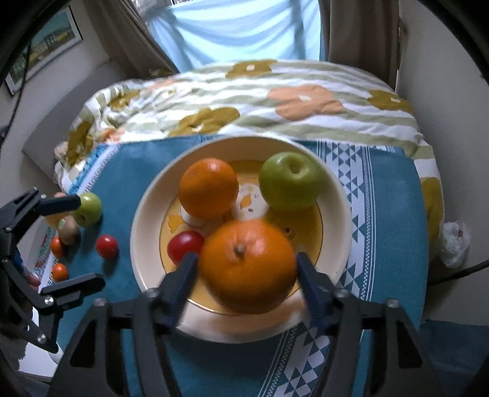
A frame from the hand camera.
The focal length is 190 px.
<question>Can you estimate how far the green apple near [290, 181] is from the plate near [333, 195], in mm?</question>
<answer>They're about 44 millimeters apart.</answer>
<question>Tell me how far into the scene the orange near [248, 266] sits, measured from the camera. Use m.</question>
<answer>The camera is 0.085 meters from the orange near [248, 266].</answer>
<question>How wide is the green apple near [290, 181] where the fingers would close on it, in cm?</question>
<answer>The green apple near [290, 181]: about 5.3 centimeters.</answer>
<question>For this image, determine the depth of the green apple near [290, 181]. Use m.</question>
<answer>Around 0.137 meters.</answer>
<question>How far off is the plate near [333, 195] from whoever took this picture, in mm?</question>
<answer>148 millimeters.</answer>
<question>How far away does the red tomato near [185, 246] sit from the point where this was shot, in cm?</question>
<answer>The camera is 15.1 centimeters from the red tomato near [185, 246].</answer>
